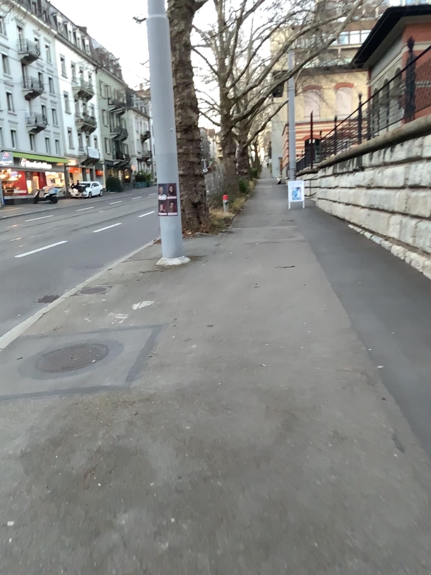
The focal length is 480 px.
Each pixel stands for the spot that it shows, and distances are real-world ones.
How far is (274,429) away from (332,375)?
0.91m

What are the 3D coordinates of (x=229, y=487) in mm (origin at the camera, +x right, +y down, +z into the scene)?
(74, 1056, 2434)

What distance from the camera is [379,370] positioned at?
3.66 metres

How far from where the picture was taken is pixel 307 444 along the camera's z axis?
9.07 ft

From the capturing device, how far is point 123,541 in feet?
7.01

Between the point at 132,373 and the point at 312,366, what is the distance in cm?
150

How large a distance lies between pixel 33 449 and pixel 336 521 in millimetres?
1888

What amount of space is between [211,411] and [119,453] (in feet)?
2.32

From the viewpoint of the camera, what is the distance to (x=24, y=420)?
3.40m

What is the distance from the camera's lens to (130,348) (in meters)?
4.59

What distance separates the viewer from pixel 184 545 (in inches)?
81.7

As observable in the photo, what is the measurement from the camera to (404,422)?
115 inches

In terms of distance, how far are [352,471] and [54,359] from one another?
9.98 ft

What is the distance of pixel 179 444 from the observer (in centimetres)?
288

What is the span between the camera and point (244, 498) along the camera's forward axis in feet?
7.68

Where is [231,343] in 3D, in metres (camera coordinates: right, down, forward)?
(0.16, 0.59, 4.49)

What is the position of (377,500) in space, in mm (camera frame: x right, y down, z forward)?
(772, 1043, 2256)
